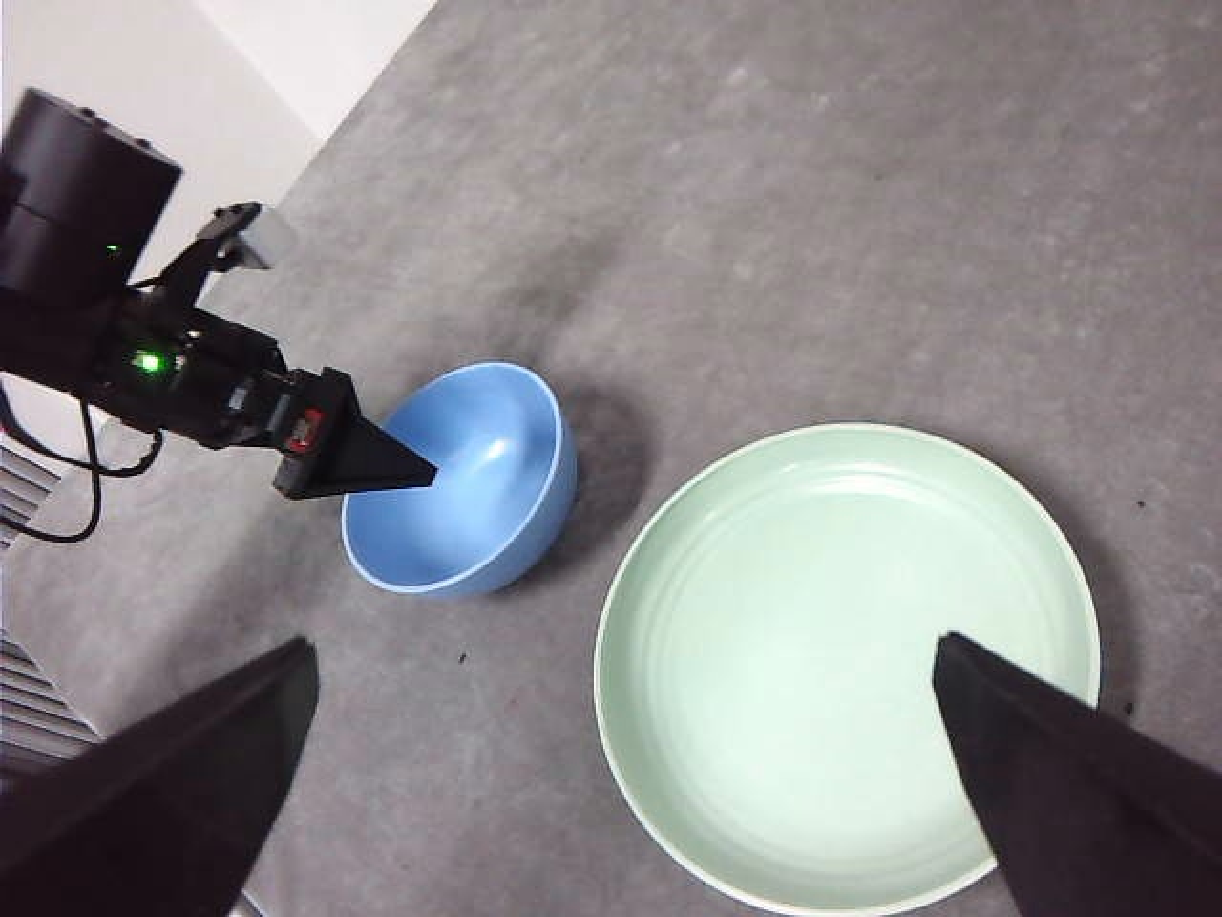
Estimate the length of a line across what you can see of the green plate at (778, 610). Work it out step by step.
True size ≈ 19.7 cm
Edges: (706, 879), (969, 451)
Size in the image = √((969 - 706)² + (879 - 451)²) = 502 px
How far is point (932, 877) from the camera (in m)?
0.30
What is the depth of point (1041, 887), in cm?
9.7
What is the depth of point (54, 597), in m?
0.64
